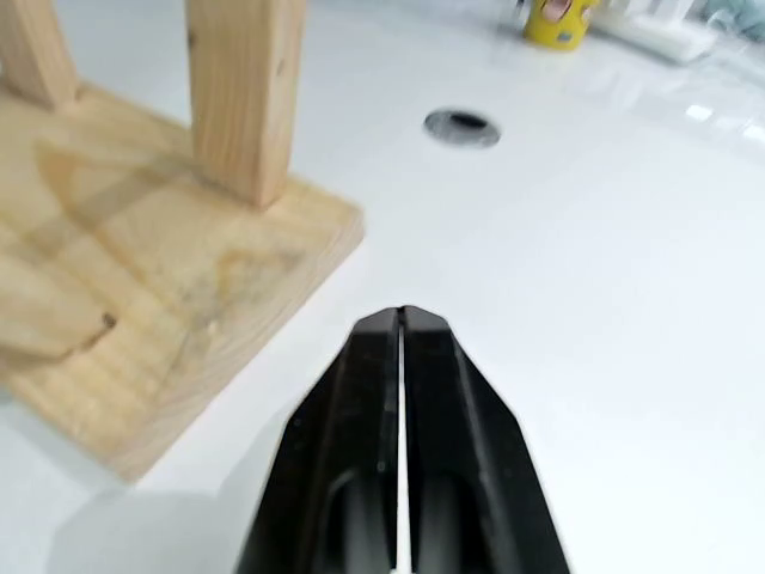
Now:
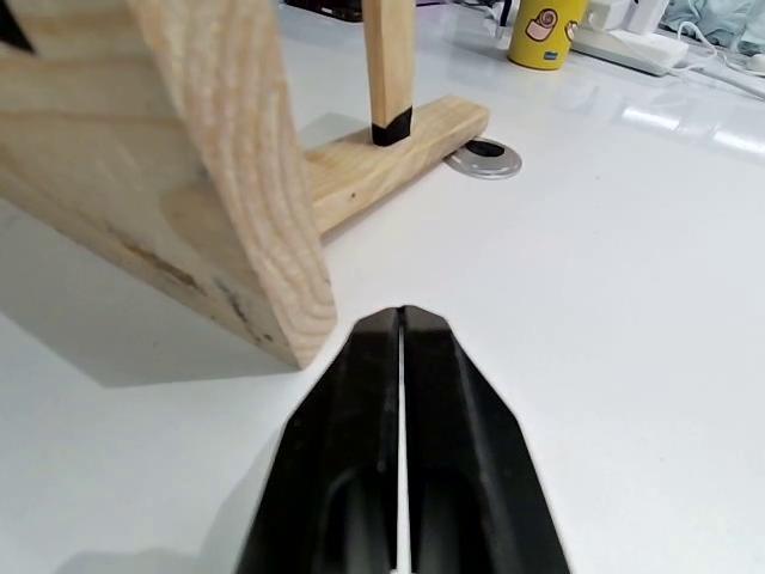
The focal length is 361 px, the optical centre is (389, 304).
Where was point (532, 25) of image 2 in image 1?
[546, 6]
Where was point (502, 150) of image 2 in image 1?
[485, 121]
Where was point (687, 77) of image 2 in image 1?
[711, 69]
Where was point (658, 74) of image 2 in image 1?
[680, 64]
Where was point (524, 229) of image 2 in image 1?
[484, 197]
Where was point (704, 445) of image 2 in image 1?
[591, 392]
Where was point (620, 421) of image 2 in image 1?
[518, 363]
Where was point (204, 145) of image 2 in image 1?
moved
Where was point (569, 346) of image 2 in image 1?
[493, 299]
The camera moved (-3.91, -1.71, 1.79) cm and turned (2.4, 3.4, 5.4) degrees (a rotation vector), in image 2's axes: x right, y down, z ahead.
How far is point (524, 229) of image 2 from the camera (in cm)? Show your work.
Same point in image 1: (484, 197)
Lens distortion: small
With the camera's turn undone = (484, 197) rotated by (-2.4, -3.4, -5.4) degrees = (451, 207)
Parallax in x = 451 − 524 = -73 px
Pixels from centre = 451 − 389 = 62 px
Depth = (focal length × move right − pixels from centre × move ahead) ÷ parallax = (361 × (-3.91) − 62 × 1.79) ÷ (-73) = (-1411.51 − 110.98) ÷ (-73) = -1522.49 ÷ (-73) = 20.9 cm
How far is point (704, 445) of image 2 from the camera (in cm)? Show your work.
Same point in image 1: (591, 392)
Lens distortion: small
With the camera's turn undone = (591, 392) rotated by (-2.4, -3.4, -5.4) degrees = (573, 387)
Parallax in x = 573 − 704 = -131 px
Pixels from centre = 573 − 389 = 184 px
Depth = (focal length × move right − pixels from centre × move ahead) ÷ parallax = (361 × (-3.91) − 184 × 1.79) ÷ (-131) = (-1411.51 − 329.36) ÷ (-131) = -1740.87 ÷ (-131) = 13.3 cm
